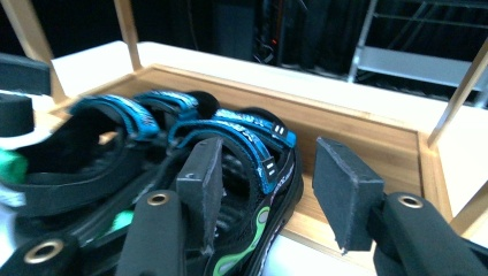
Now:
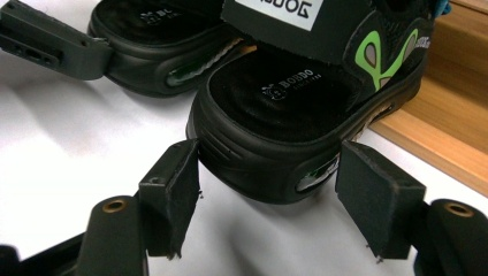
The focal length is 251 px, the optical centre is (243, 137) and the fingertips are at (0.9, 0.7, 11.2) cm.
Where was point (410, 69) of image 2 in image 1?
[284, 191]
